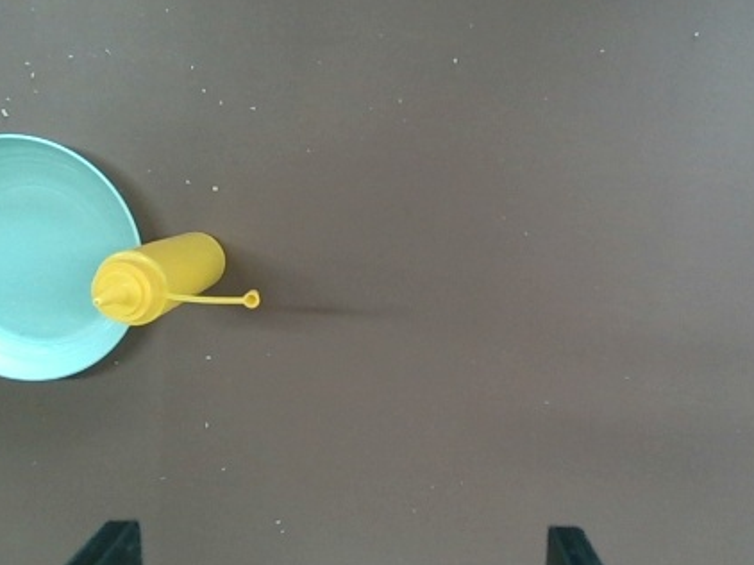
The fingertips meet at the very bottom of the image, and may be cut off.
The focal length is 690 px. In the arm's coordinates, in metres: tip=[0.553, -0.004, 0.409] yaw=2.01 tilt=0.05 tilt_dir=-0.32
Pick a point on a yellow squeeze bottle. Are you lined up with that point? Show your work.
Yellow squeeze bottle: pixel (143, 281)
Spot straight below the gripper: (394, 286)
Error right in the picture ≈ -0.150 m
Error up in the picture ≈ 0.026 m
Picture right, in the arm's axes = (cos(yaw), sin(yaw)) = (cos(2.01), sin(2.01)) = (-0.425, 0.905)
Picture up, in the arm's axes = (-sin(yaw), cos(yaw)) = (-0.905, -0.425)
Move = error right * picture right + error up * picture up = -0.150 * (-0.425, 0.905) + 0.026 * (-0.905, -0.425) = (0.040, -0.147) m
Target = tip + move = (0.553, -0.004) + (0.040, -0.147) = (0.593, -0.151) m
Length of the move = sqrt(0.040^2 + (-0.147)^2) = 0.152 m
Lined up (within 0.02 m)? 0.152 >= 0.02, so no
